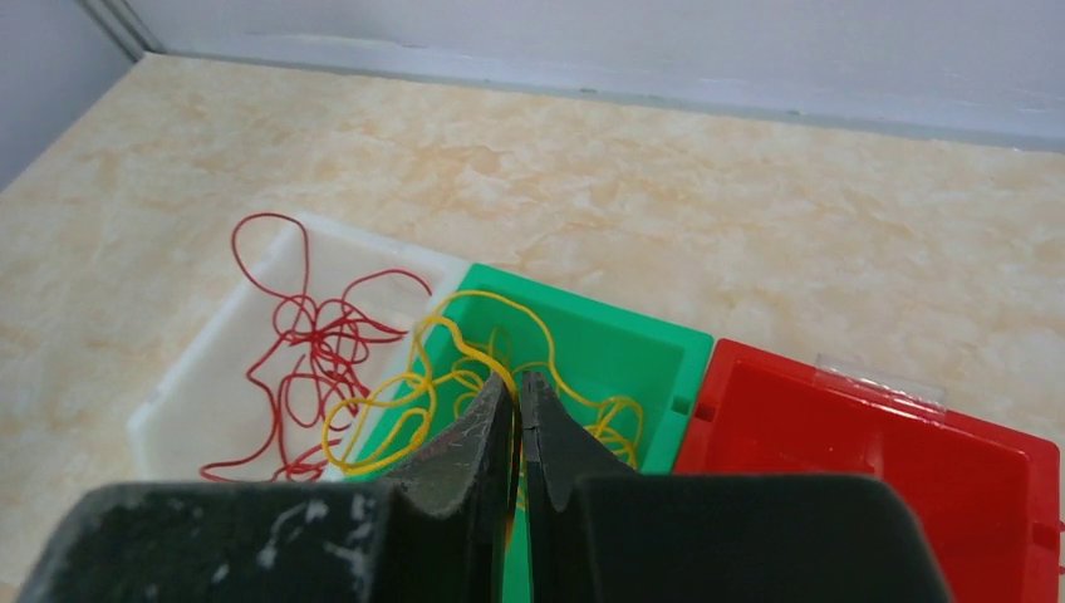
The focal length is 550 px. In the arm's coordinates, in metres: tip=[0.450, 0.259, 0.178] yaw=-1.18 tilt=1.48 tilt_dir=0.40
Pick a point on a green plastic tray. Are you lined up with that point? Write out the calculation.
Green plastic tray: pixel (627, 354)
Spot straight below the gripper: (576, 520)
Offset right in the image ≈ 0.033 m
Offset up in the image ≈ 0.056 m
Image right, in the arm's axes = (cos(yaw), sin(yaw)) = (cos(-1.18), sin(-1.18)) = (0.381, -0.925)
Image up, in the arm's axes = (-sin(yaw), cos(yaw)) = (0.925, 0.381)
Move = offset right * image right + offset up * image up = 0.033 * (0.381, -0.925) + 0.056 * (0.925, 0.381) = (0.064, -0.009) m
Goal = tip + move = (0.450, 0.259) + (0.064, -0.009) = (0.514, 0.250) m
Length of the move = sqrt(0.064^2 + (-0.009)^2) = 0.065 m
Lined up (within 0.02 m)? 0.065 >= 0.02, so no
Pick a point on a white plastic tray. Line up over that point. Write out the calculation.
White plastic tray: pixel (197, 426)
Spot straight below the gripper: (576, 520)
Offset right in the image ≈ -0.193 m
Offset up in the image ≈ 0.044 m
Image right, in the arm's axes = (cos(yaw), sin(yaw)) = (cos(-1.18), sin(-1.18)) = (0.381, -0.925)
Image up, in the arm's axes = (-sin(yaw), cos(yaw)) = (0.925, 0.381)
Move = offset right * image right + offset up * image up = -0.193 * (0.381, -0.925) + 0.044 * (0.925, 0.381) = (-0.033, 0.195) m
Goal = tip + move = (0.450, 0.259) + (-0.033, 0.195) = (0.417, 0.454) m
Length of the move = sqrt((-0.033)^2 + 0.195^2) = 0.198 m
Lined up to begin with (within 0.02 m)? 0.198 >= 0.02, so no
